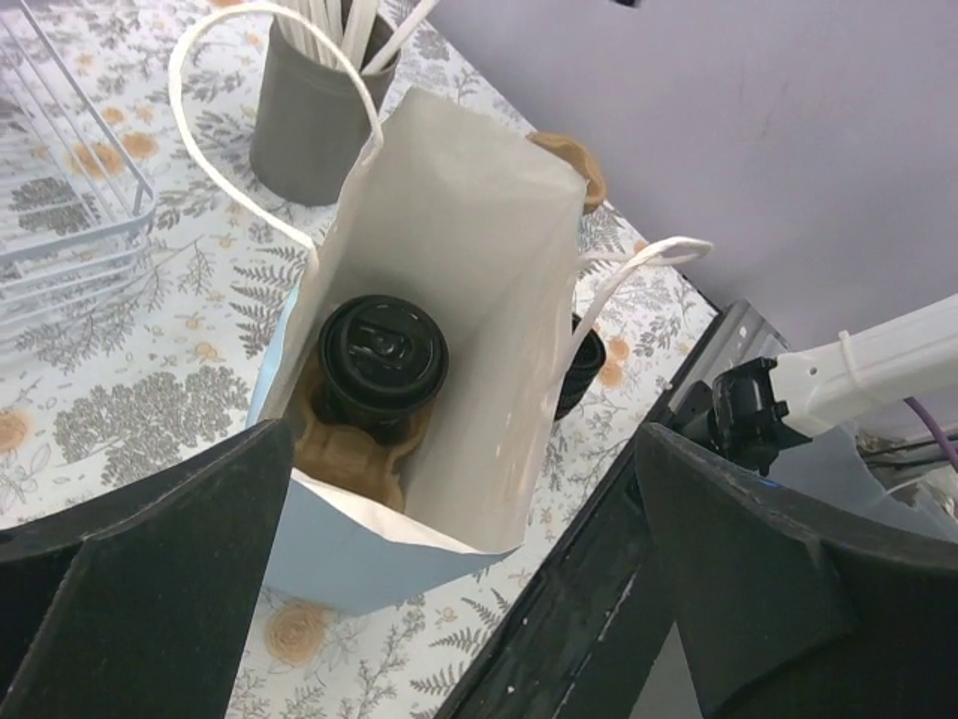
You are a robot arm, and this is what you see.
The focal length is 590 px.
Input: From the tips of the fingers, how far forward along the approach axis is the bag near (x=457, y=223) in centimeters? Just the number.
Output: 21.8
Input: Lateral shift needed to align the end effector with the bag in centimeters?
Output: left 0.6
